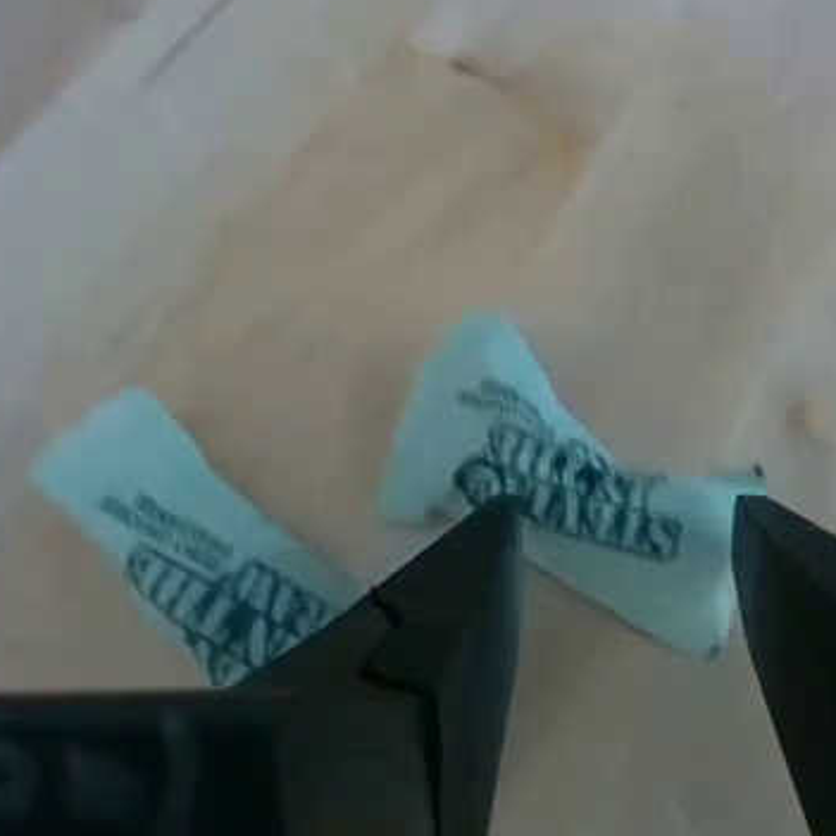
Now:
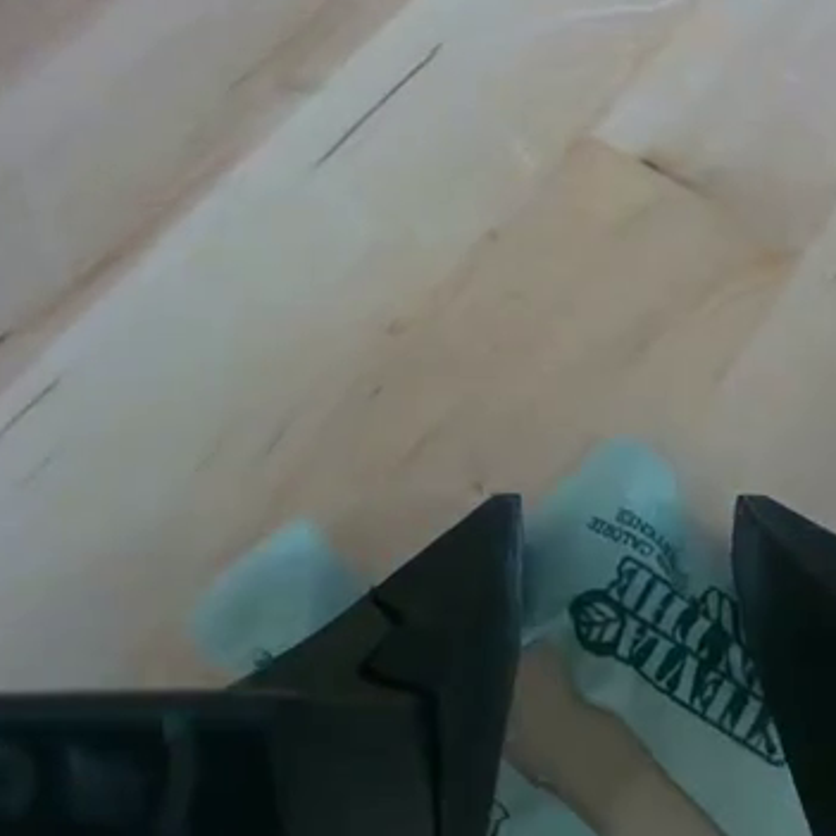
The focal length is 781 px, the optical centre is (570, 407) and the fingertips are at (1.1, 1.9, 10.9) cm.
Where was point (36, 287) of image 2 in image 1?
out of view
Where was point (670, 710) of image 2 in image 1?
[565, 543]
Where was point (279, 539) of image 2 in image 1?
[123, 410]
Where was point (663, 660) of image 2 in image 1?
[546, 504]
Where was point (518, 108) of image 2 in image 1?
[337, 21]
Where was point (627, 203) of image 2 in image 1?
[440, 102]
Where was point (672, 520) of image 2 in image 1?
[531, 385]
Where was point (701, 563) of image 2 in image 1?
[561, 418]
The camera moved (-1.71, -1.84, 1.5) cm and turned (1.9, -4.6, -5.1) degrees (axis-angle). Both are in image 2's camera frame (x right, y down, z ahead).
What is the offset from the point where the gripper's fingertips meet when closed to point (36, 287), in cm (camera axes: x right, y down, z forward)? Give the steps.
Match in image 1: out of view, so can't triangulate
Depth ≈ 12.2 cm
Right of the camera ≈ -8.5 cm
Down from the camera ≈ -1.9 cm
From the fingertips = (right, down, depth) - fingertips = (-8.5, -1.9, 12.2) - (1.1, 1.9, 10.9) = (-9.6, -3.8, 1.3) cm
Between the fingers? no
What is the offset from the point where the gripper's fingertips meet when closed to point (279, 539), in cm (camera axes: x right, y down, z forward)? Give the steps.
Match in image 1: (123, 410)
Lens distortion: small
Without the rotation = (123, 410) rotated by (-1.9, 4.6, 5.1) degrees = (203, 400)
Shift in y = 400 - 539 = -139 px
Pixels from centre = 400 - 407 = -7 px
Depth = (focal length × move down - pixels from centre × move ahead) / shift = (781 × (-1.84) - (-7) × 1.5) / (-139) = (-1437.04 - (-10.5)) / (-139) = -1426.54 / (-139) = 10.3 cm
Right of the camera = (x - centre x) × depth / focal length = (279 - 570) × 10.3 / 781 = -3.8 cm
Down from the camera = (y - centre y) × depth / focal length = (539 - 407) × 10.3 / 781 = 1.7 cm
From the fingertips = (right, down, depth) - fingertips = (-3.8, 1.7, 10.3) - (1.1, 1.9, 10.9) = (-4.9, -0.2, -0.6) cm
Between the fingers? maybe
